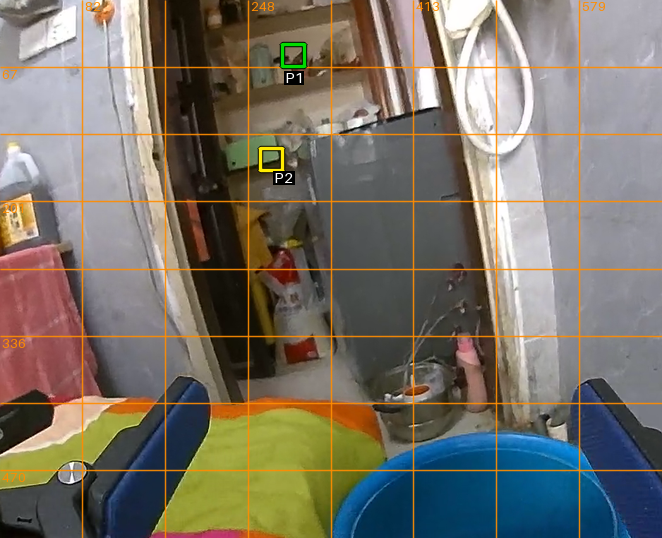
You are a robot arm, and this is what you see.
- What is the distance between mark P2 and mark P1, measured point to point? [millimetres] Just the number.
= 599
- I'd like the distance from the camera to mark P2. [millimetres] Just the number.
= 1933
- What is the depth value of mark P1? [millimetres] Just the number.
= 2024
